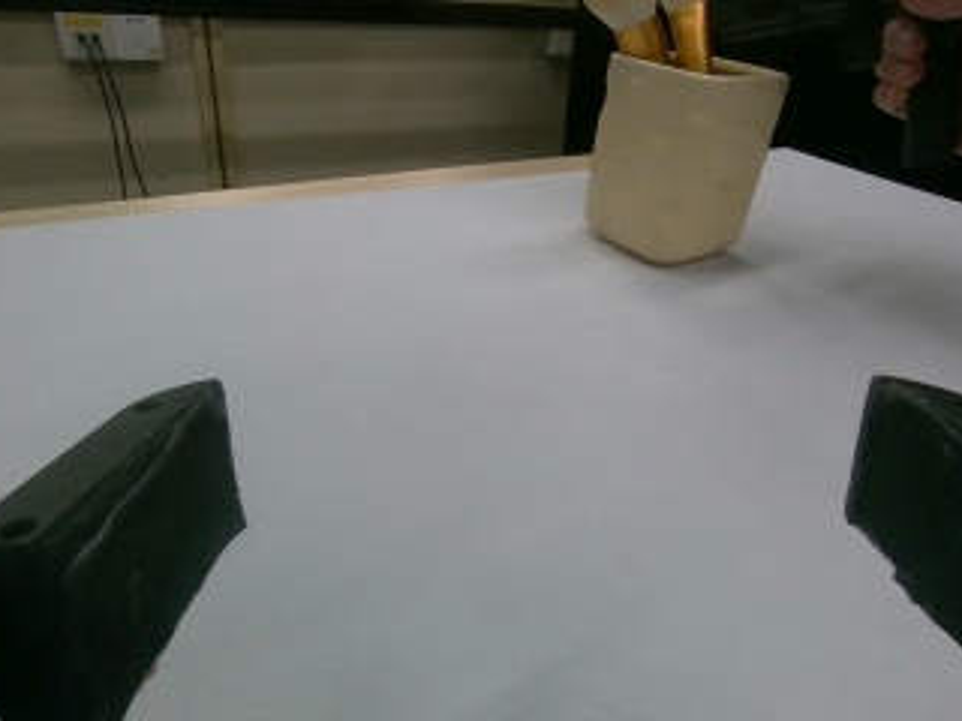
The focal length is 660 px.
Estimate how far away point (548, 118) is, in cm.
187.6
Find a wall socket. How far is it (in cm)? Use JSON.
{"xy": [127, 34], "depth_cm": 122.5}
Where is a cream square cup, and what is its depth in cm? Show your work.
Position in the image: (683, 121)
Edge pixels: (662, 262), (698, 73)
Apparent size = sqrt((698 - 662)**2 + (262 - 73)**2) = 192 px
Real size ~ 10.4 cm
Distance = focal length * real size / apparent size = 660 * 10.4 / 192 = 35.8 cm
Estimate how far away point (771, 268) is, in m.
0.408
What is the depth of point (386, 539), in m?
0.203
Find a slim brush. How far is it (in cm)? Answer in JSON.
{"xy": [689, 43], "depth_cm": 35.9}
